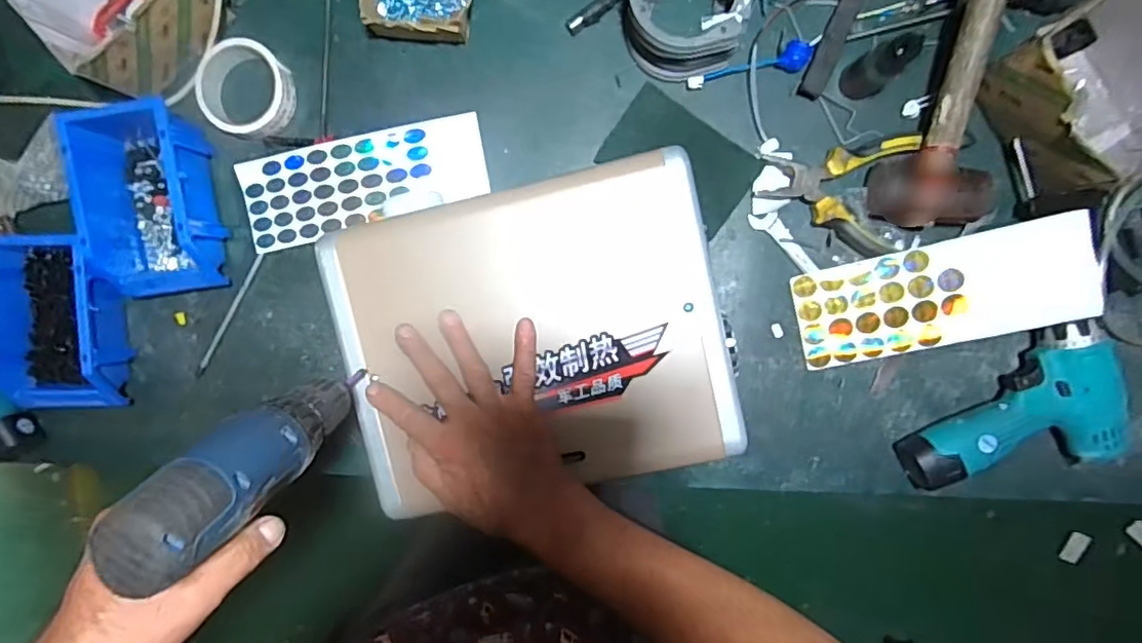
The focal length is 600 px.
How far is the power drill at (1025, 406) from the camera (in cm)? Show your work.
Edge pixels: (892, 447), (1129, 407)
Physical span ≈ 23.2 cm
Apparent span = sqrt((1129 - 892)^2 + (447 - 407)^2) = 240 px
Distance = focal length * physical span / apparent span = 600 * 23.2 / 240 = 58.0 cm
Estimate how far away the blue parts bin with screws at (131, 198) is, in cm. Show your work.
Edge pixels: (129, 101), (165, 295)
Physical span ≈ 20.7 cm
Apparent span = sqrt((165 - 129)^2 + (295 - 101)^2) = 197 px
Distance = focal length * physical span / apparent span = 600 * 20.7 / 197 = 63.0 cm
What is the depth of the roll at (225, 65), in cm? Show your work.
Edge pixels: (193, 87), (295, 87)
Physical span ≈ 10.6 cm
Apparent span = 295 - 193 = 102 px
Distance = focal length * physical span / apparent span = 600 * 10.6 / 102 = 62.4 cm
